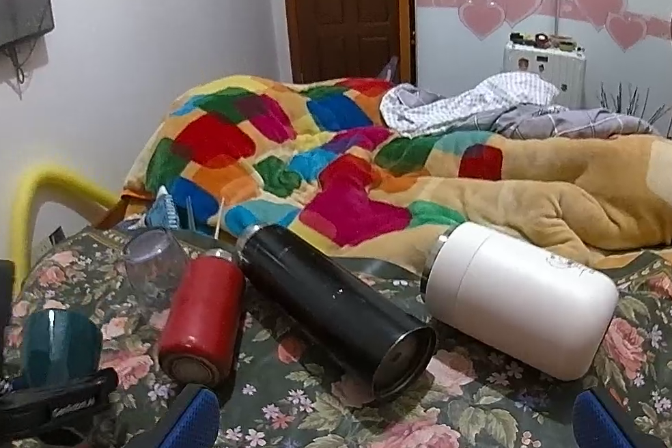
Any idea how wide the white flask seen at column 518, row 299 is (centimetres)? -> 8.1
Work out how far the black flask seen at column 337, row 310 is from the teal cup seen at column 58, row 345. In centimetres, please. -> 21.1
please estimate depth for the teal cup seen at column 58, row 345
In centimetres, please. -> 22.9
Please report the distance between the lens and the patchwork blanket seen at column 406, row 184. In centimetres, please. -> 73.9
